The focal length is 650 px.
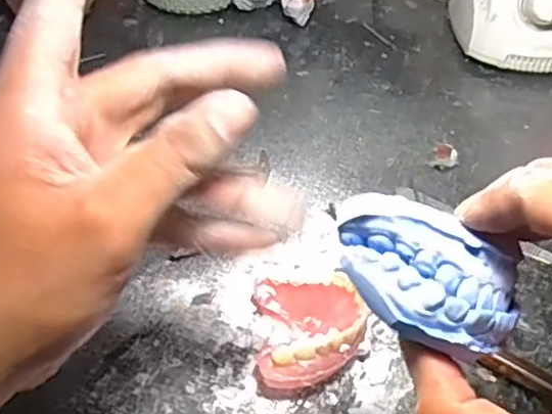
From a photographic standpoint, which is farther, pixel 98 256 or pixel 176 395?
pixel 176 395

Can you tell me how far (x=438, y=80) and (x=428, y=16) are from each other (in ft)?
0.328

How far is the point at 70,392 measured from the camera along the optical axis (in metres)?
0.304

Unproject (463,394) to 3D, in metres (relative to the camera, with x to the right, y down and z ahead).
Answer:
(0.056, 0.056, 0.189)

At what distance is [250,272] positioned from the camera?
1.159 feet

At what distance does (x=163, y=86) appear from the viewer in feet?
0.794

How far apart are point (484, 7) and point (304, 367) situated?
0.325 m

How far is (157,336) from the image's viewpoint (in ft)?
1.068

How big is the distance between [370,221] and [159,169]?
68mm

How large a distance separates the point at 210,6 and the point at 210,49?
31.5cm

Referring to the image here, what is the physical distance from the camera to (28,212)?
0.191m

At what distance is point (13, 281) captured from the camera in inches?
7.37

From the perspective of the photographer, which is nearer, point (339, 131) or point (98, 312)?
point (98, 312)

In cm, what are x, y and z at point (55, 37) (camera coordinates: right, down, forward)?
(-7.0, -5.4, 21.6)

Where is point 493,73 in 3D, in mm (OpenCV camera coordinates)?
(170, -105, 496)

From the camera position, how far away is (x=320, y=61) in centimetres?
50.6

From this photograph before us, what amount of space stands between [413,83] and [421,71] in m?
0.018

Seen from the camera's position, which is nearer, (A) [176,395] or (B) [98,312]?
(B) [98,312]

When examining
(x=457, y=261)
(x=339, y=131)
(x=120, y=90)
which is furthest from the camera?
(x=339, y=131)

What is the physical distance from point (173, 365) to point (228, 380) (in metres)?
0.028

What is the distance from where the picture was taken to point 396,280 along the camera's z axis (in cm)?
19.8

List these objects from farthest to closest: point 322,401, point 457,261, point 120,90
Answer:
point 322,401
point 120,90
point 457,261

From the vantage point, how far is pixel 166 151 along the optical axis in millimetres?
210
